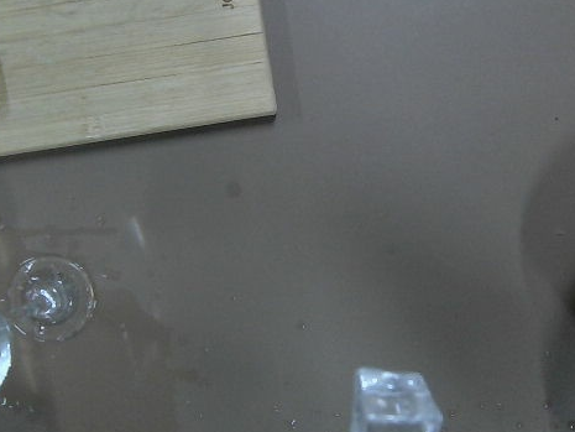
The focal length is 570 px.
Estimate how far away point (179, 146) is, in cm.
46.5
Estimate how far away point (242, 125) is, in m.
0.47
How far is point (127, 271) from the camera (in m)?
0.47
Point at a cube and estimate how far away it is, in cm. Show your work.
Location: (395, 411)
Endpoints: (353, 414), (442, 414)
Size in the image = 442 − 353 = 89 px
Actual size ≈ 2.4 cm
Depth = focal length × actual size / size in the image = 570 × 2.4 / 89 = 15.4 cm
